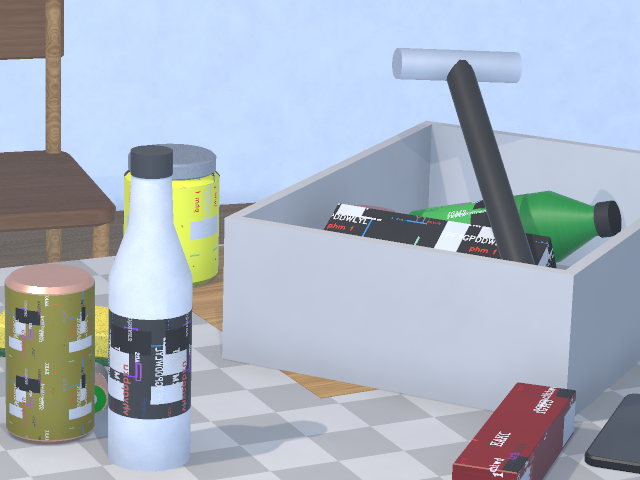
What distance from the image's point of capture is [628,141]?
6036 mm

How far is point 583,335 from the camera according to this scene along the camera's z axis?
1.839 metres

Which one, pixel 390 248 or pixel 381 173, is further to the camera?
pixel 381 173

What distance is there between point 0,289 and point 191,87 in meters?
3.534

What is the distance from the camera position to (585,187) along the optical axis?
220.0 centimetres

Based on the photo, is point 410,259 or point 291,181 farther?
point 291,181

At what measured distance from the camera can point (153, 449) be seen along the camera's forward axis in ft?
5.618

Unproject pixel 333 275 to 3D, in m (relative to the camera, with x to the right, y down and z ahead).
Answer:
(0.011, 0.028, 1.891)

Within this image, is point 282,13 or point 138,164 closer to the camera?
point 138,164

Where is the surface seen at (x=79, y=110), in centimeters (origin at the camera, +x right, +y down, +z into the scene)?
(-56.1, -30.2, 556.0)

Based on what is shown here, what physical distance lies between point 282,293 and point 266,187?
3850 millimetres

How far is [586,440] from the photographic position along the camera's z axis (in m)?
1.801

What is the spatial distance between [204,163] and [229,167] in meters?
3.605

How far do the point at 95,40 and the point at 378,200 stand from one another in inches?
135.12

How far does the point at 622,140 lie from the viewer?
6.030m

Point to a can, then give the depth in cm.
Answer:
(50, 353), 173.8 cm

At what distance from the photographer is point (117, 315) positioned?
5.556 feet

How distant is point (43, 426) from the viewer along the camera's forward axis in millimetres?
1753

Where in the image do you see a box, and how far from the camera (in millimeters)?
(520,436), 1705 millimeters
